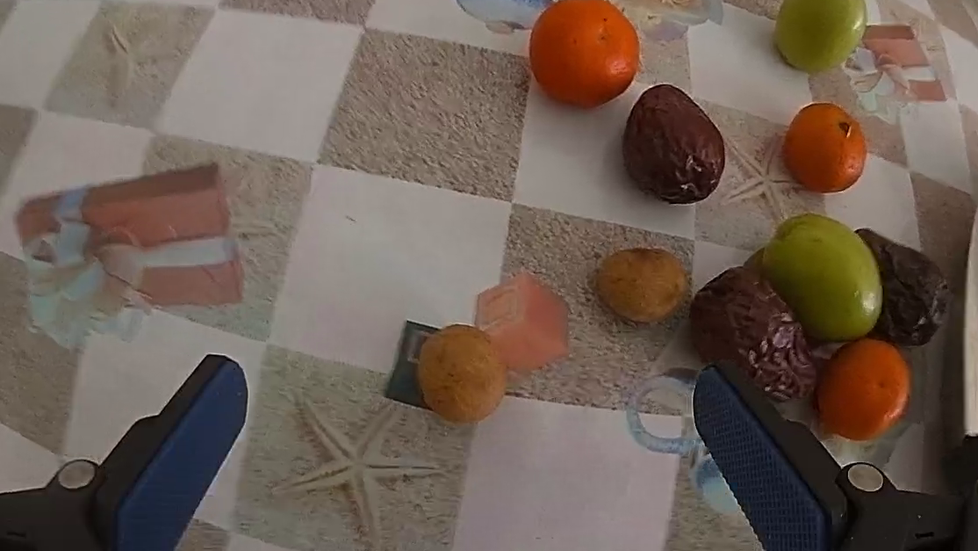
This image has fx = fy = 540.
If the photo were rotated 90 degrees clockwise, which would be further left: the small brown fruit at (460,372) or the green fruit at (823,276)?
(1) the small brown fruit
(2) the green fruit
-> 1
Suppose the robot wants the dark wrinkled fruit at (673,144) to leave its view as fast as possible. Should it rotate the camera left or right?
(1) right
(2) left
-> 2
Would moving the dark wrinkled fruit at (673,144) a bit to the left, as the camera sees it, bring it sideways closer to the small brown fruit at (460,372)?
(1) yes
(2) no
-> 1
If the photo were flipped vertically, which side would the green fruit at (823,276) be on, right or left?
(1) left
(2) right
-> 2
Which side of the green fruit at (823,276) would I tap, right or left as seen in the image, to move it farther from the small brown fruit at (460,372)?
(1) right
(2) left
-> 2
